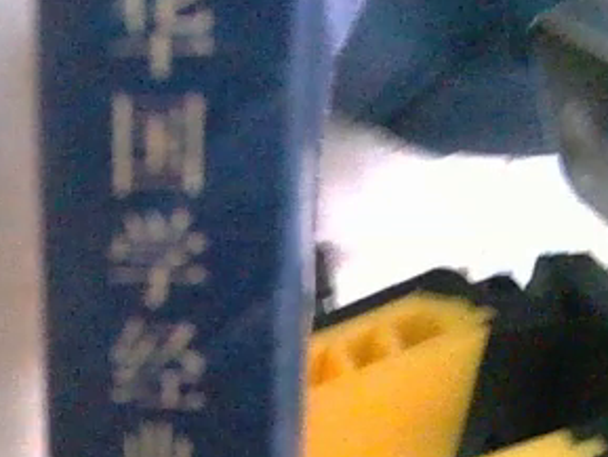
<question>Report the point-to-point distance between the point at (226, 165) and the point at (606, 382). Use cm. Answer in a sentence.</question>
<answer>That's roughly 15 centimetres.</answer>
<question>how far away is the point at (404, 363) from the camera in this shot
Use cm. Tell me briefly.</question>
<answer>17 centimetres or so.</answer>
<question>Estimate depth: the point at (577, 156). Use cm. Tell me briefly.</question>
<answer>Roughly 17 centimetres.</answer>
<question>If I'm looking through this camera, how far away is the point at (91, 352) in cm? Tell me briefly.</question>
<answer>Roughly 4 centimetres from the viewpoint.</answer>
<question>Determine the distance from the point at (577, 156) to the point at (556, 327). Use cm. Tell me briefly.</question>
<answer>~4 centimetres</answer>
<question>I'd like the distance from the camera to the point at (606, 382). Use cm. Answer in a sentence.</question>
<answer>I'd estimate 17 centimetres.</answer>
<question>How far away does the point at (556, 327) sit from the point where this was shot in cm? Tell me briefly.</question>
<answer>Approximately 18 centimetres.</answer>
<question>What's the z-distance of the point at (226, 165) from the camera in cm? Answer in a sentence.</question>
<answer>Its depth is about 4 centimetres.</answer>
